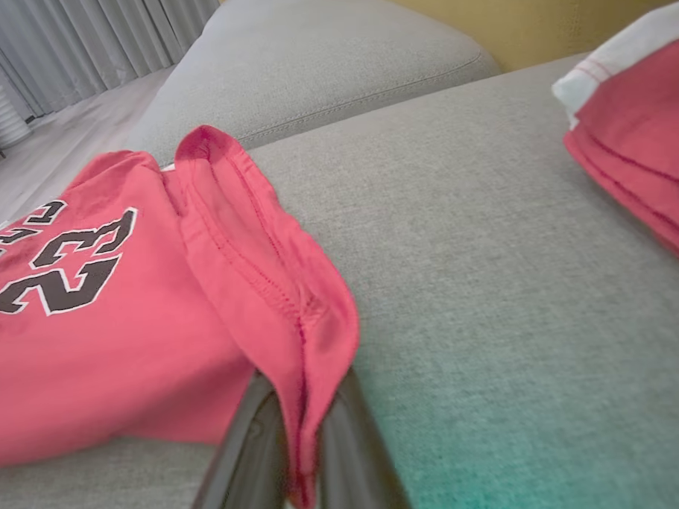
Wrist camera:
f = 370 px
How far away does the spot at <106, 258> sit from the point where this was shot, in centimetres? 19.2 cm
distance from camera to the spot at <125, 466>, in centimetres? 11.1 cm
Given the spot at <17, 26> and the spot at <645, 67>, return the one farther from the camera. The spot at <17, 26>
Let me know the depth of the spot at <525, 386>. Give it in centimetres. 11.0 cm
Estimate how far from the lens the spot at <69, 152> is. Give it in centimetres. 192.5 cm
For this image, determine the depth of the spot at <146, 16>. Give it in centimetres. 287.8 cm
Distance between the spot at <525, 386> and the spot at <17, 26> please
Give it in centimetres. 409.6 cm
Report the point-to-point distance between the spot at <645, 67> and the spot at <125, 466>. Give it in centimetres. 23.5 cm
